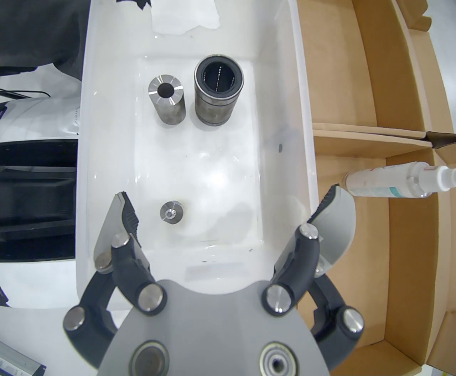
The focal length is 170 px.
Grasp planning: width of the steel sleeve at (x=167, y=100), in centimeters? 3.7 centimeters
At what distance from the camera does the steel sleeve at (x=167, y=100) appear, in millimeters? 185 millimeters
